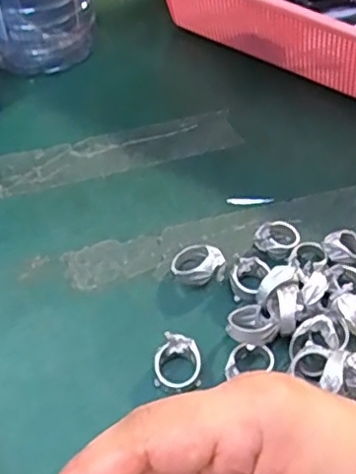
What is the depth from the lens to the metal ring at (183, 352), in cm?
32.8
